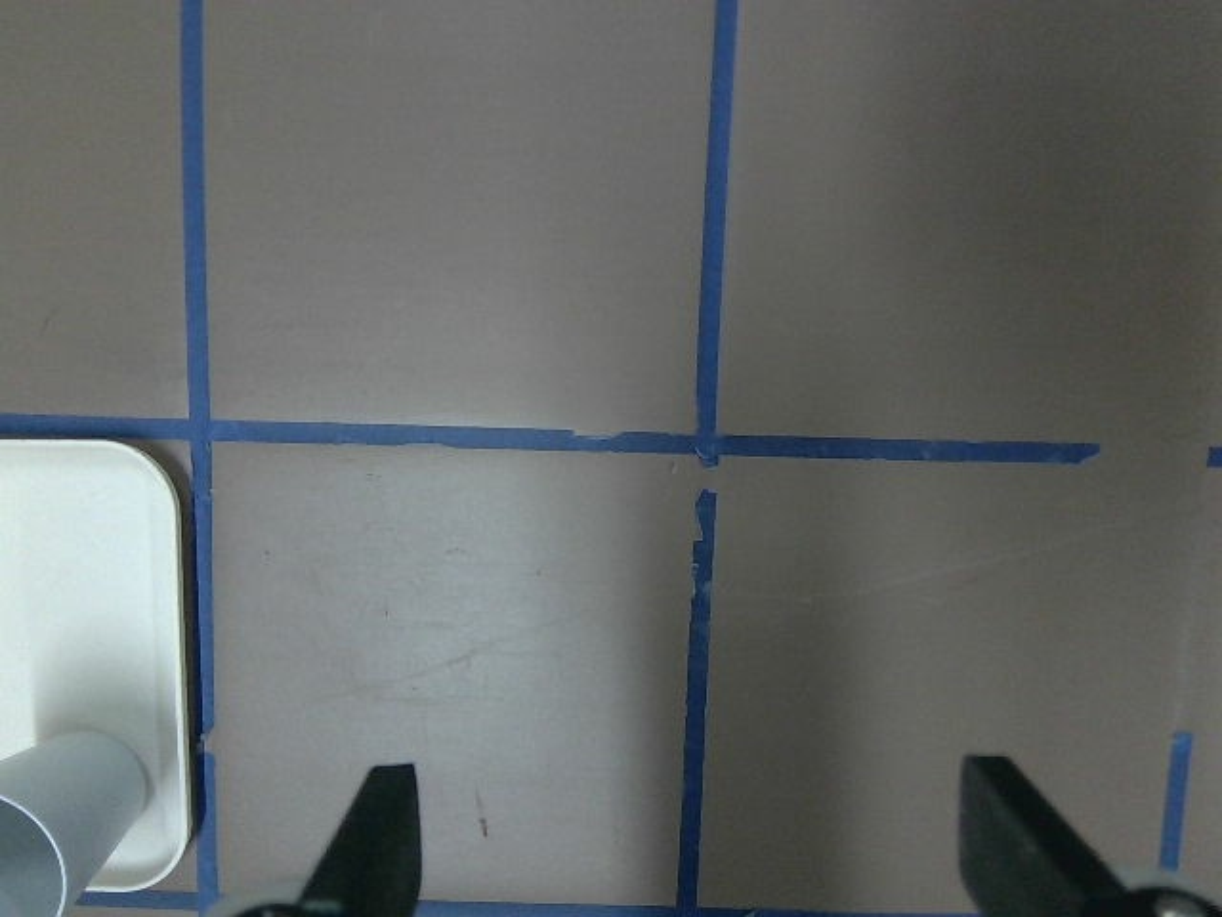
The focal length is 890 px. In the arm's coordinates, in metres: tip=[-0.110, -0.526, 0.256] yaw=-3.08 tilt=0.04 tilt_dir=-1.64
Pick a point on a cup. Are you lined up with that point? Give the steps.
Cup: pixel (73, 791)
Where the gripper would land: (644, 543)
Gap right in the picture ≈ -0.251 m
Gap up in the picture ≈ -0.096 m
Picture right, in the arm's axes = (cos(yaw), sin(yaw)) = (cos(-3.08), sin(-3.08)) = (-0.998, -0.062)
Picture up, in the arm's axes = (-sin(yaw), cos(yaw)) = (0.062, -0.998)
Move = gap right × picture right + gap up × picture up = -0.251 × (-0.998, -0.062) + (-0.096) × (0.062, -0.998) = (0.245, 0.111) m
Goal = tip + move = (-0.110, -0.526) + (0.245, 0.111) = (0.135, -0.415) m
Distance to move = √(0.245² + 0.111²) = 0.269 m
Lined up (within 0.02 m)? 0.269 ≥ 0.02, so no
